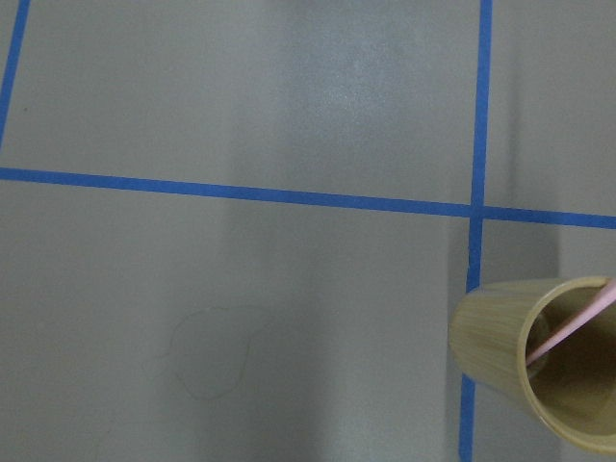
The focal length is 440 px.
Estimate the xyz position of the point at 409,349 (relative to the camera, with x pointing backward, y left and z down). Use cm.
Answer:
(-33.9, -7.6, 9.2)

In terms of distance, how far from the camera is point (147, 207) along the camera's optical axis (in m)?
0.362

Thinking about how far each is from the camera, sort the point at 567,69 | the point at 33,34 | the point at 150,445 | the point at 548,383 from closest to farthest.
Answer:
the point at 548,383 → the point at 150,445 → the point at 567,69 → the point at 33,34

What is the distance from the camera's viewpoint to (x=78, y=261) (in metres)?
0.358

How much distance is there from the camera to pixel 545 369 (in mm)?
320

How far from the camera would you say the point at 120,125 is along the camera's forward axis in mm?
372

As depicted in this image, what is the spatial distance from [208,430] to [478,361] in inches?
8.04

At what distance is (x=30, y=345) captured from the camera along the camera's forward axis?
350mm

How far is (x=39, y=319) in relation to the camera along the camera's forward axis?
0.353 meters

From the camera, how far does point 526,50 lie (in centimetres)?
36.6

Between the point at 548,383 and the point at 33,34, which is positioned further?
the point at 33,34

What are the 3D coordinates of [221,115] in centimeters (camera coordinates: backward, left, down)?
(-36.9, 7.2, -9.4)

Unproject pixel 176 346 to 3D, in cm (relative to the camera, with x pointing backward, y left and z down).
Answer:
(-34.6, 10.3, 9.1)

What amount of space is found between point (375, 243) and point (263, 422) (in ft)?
0.527

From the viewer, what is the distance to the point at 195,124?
369mm

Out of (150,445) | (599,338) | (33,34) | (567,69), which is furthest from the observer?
(33,34)

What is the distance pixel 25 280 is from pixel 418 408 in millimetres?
325

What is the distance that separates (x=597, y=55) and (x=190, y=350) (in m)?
0.405

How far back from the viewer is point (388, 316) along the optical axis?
0.343m

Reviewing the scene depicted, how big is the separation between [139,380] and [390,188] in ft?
0.811

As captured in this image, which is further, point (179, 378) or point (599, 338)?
point (179, 378)

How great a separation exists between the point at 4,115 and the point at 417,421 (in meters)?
0.419
